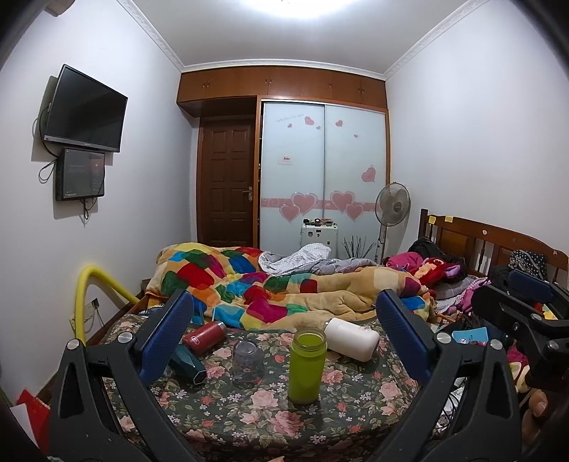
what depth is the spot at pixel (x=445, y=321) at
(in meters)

It's roughly 0.82 m from the lens.

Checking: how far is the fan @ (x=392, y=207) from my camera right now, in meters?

1.90 m.

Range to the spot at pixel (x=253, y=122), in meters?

I'd estimate 2.81 m.

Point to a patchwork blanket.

(x=249, y=280)

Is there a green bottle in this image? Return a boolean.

true

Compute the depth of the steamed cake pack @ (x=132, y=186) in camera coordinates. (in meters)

I can't see the steamed cake pack here.

